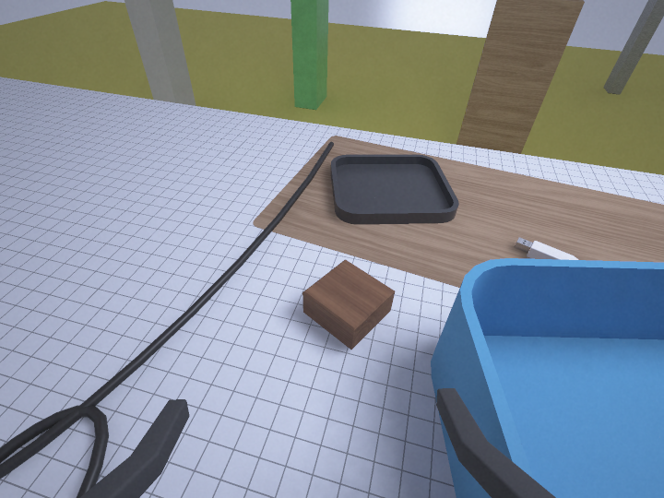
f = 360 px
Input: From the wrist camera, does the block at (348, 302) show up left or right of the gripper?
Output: right
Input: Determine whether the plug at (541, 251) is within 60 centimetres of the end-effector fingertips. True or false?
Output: true
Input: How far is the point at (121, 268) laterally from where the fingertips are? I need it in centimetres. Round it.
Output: 16 centimetres left
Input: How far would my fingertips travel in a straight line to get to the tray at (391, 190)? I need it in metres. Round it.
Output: about 0.28 metres
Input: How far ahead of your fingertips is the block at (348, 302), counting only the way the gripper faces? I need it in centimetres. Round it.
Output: about 10 centimetres
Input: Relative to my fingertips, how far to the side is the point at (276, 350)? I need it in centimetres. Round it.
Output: 3 centimetres left
